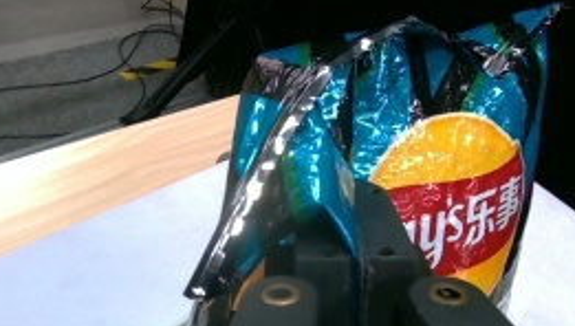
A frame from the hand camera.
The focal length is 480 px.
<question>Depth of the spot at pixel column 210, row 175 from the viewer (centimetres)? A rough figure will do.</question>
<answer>About 34 cm</answer>
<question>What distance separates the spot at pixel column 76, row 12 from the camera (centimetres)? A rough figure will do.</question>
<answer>About 174 cm</answer>
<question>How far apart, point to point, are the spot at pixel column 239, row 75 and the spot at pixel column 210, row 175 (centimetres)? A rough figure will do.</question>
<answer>About 121 cm</answer>
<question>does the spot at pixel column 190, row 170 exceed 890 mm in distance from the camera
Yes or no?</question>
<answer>No</answer>
